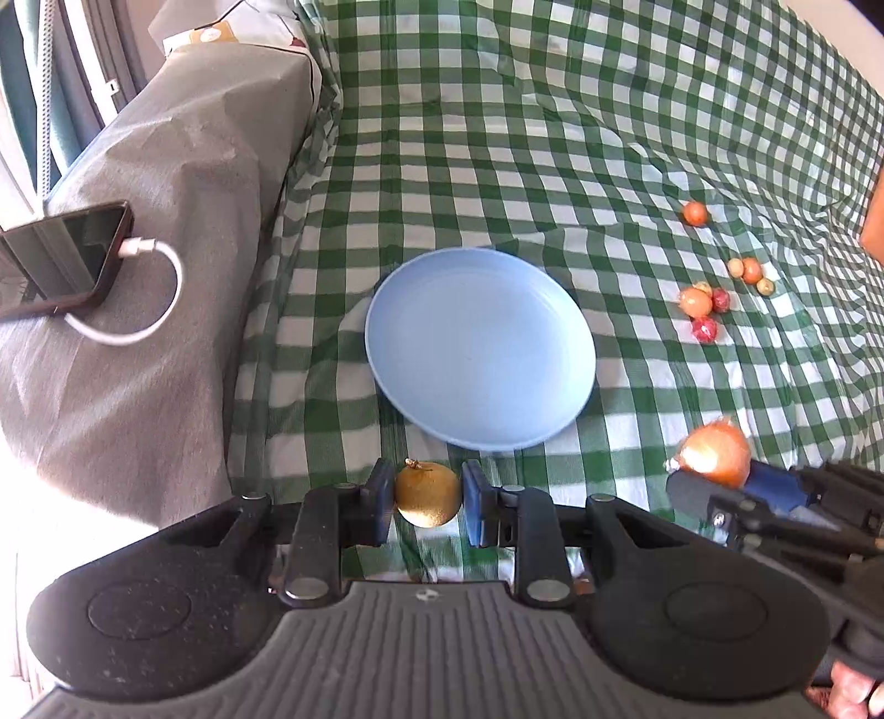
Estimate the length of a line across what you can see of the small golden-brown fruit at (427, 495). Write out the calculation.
True span ≈ 2.2 cm
Opposite edges: (422, 528), (433, 462)
Apparent span = √((433 - 422)² + (528 - 462)²) = 67 px
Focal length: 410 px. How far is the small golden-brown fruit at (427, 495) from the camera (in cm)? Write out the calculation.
Depth = focal length · true span / apparent span = 410 · 2.2 / 67 = 13.5 cm
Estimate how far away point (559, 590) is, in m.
0.06
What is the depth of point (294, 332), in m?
0.35
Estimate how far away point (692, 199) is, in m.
0.51
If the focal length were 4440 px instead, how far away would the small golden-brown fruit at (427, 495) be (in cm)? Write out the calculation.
Depth = focal length · true span / apparent span = 4440 · 2.2 / 67 = 145.8 cm
